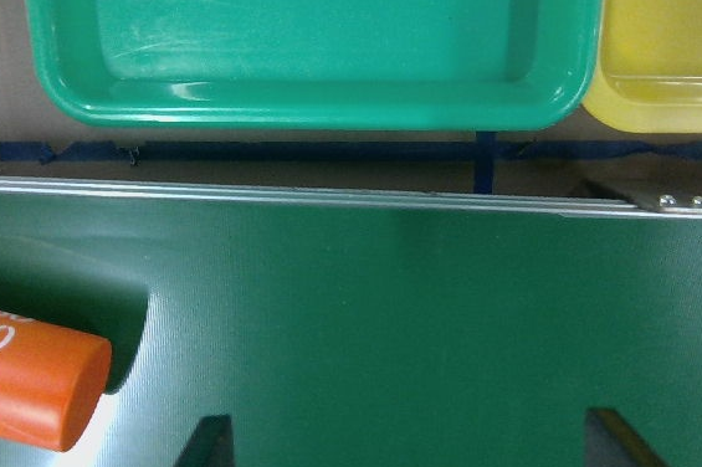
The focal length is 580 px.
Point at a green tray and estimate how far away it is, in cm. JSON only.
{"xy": [241, 22], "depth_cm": 27.5}
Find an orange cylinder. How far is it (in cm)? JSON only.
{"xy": [34, 376], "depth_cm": 21.8}
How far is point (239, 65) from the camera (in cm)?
28.0
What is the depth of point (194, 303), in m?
0.241
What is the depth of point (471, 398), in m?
0.255
